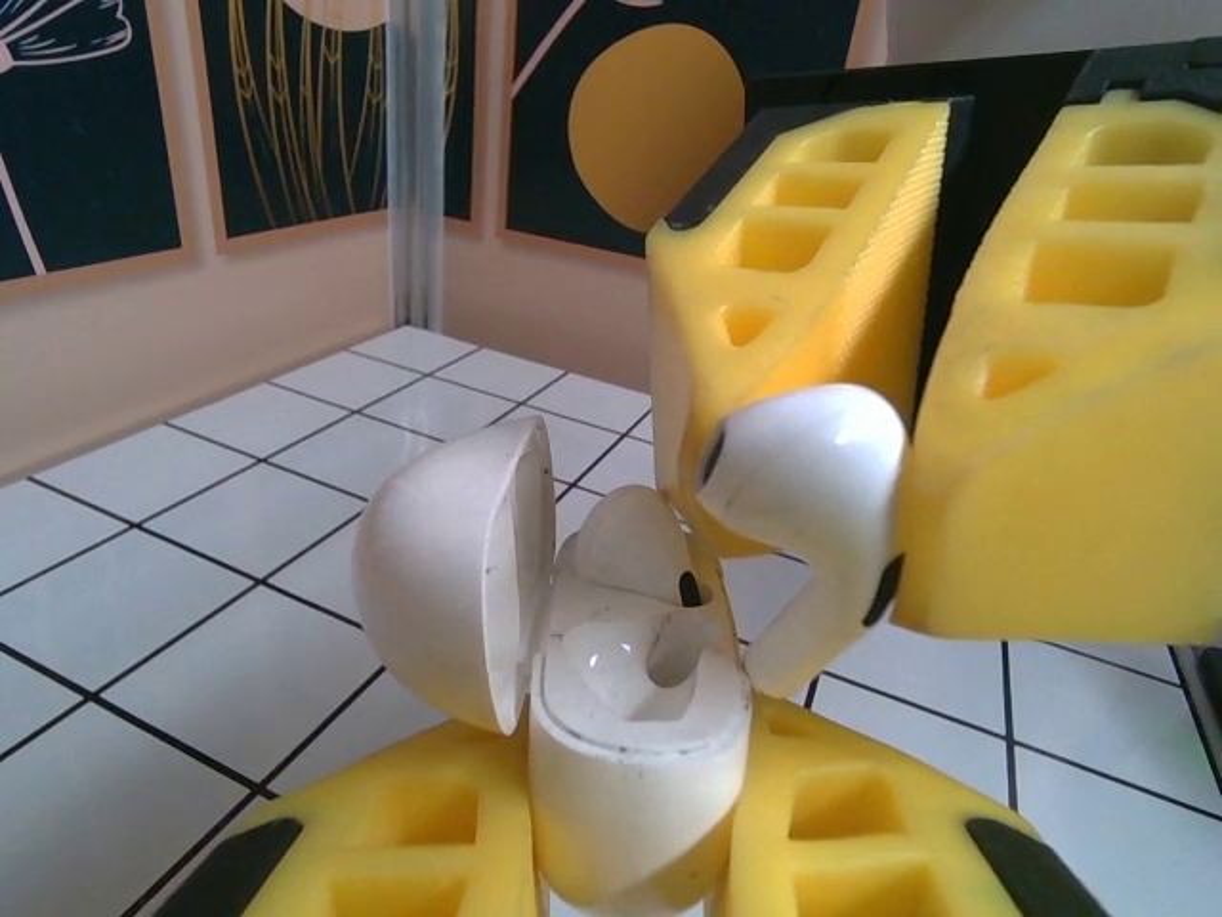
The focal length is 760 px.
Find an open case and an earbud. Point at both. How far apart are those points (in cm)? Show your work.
Open case: at (629, 755), depth ≈ 6.1 cm
Earbud: at (812, 486), depth ≈ 5.5 cm
Gap across the image ≈ 2.6 cm
Depth gap = 6.1 − 5.5 = 0.6 cm
Total distance = √(gap across the image² + depth gap²) = √(2.6² + 0.6²) = 2.7 cm
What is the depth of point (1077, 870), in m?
0.324
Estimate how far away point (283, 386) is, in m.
0.647
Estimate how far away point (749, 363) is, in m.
0.065
